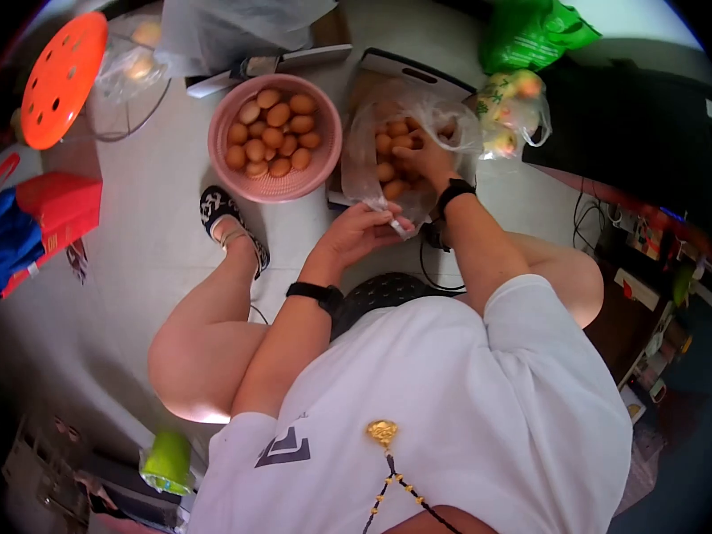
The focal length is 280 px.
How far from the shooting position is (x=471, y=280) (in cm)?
34.9

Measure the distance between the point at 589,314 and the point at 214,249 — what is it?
77.3cm

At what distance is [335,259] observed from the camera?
0.402m

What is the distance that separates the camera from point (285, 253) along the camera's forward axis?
692 millimetres

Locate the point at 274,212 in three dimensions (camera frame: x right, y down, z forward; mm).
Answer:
(-198, -135, 641)

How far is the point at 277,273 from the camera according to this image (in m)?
0.707

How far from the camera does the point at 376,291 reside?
69.2 cm

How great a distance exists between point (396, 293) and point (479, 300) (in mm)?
355

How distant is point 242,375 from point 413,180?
1.805ft

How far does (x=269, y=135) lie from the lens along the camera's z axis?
0.499 meters

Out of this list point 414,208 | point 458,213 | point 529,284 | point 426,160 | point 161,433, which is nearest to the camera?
point 529,284

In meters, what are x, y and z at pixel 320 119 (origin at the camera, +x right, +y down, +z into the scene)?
(-0.077, -0.321, 0.532)

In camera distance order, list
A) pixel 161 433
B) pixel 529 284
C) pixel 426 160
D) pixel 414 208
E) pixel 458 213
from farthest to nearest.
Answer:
1. pixel 161 433
2. pixel 414 208
3. pixel 426 160
4. pixel 458 213
5. pixel 529 284

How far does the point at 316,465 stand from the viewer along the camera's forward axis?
0.467 feet

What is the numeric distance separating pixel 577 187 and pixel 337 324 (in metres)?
0.969

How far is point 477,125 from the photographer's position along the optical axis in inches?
15.23

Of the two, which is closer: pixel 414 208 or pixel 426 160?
pixel 426 160

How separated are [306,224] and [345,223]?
29.4 cm

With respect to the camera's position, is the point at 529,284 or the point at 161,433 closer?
the point at 529,284

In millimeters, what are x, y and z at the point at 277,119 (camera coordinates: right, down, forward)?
(-153, -293, 469)

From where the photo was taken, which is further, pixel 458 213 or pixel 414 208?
pixel 414 208

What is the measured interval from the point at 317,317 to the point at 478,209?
27.1cm

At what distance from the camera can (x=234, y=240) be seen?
1.827ft
